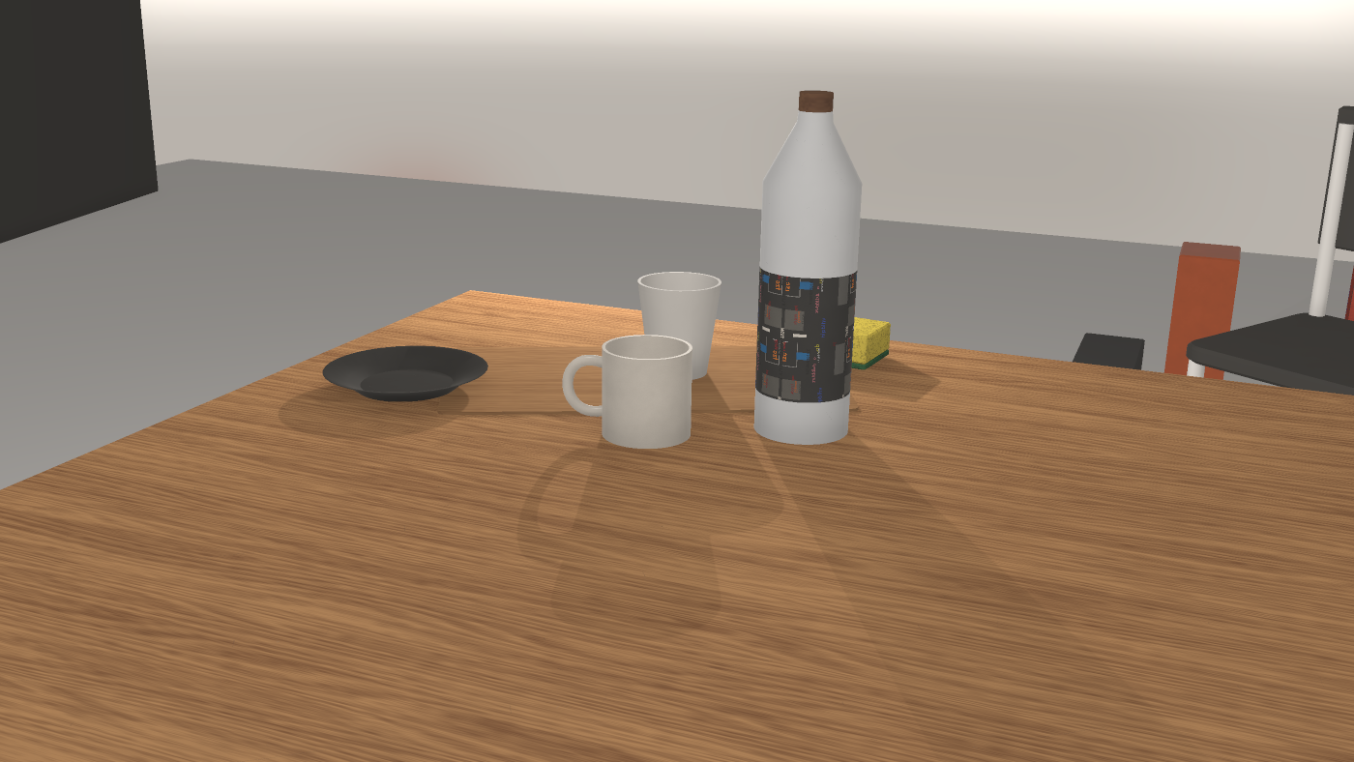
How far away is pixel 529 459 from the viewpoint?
47.73 inches

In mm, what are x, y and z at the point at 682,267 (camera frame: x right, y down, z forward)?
(19, -410, 5002)

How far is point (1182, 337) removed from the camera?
357.9cm

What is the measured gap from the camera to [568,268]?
4.956 meters

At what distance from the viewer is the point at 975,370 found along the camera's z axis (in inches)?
58.71

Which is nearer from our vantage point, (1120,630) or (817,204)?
(1120,630)

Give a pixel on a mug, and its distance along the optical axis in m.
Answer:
(639, 391), 1.228 m

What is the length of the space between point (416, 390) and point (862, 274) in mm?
3713

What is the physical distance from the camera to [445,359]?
1.444 metres

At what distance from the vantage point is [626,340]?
1289mm

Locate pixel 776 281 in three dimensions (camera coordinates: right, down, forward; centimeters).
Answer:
(8.8, -8.8, 122.9)

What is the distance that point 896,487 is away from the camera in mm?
1164

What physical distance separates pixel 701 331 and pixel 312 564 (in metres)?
0.535

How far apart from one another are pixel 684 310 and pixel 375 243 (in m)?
4.105

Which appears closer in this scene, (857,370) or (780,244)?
(780,244)

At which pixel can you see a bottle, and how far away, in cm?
(808,281), 121.6 cm

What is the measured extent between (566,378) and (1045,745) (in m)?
0.606

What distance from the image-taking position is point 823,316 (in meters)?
1.226
